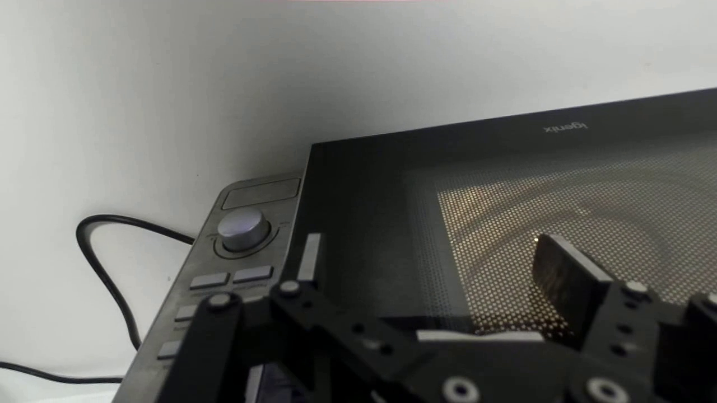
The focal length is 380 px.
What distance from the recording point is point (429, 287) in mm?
171

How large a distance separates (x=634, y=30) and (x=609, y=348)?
26.3 cm

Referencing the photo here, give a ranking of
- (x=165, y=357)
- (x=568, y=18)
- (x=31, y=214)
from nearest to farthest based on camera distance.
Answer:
(x=165, y=357) < (x=568, y=18) < (x=31, y=214)

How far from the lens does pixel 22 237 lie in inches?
14.79

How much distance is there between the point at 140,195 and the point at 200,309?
283mm

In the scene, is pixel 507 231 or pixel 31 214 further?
pixel 31 214

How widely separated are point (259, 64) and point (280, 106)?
34mm

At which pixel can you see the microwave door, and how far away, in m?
[487,184], 0.228 m

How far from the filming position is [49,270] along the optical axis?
0.40m

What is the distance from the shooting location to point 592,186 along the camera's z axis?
215mm

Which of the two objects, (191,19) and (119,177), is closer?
(191,19)

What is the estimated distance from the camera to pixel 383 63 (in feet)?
0.89

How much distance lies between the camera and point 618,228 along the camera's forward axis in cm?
18.7

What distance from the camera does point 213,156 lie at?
1.044 feet

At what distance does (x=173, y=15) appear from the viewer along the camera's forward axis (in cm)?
25.6

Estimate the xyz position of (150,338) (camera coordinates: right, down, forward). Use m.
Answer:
(-0.105, 0.072, 0.200)

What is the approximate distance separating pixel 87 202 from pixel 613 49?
442 millimetres

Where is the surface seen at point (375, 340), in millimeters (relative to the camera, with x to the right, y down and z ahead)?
(5, 31, 86)
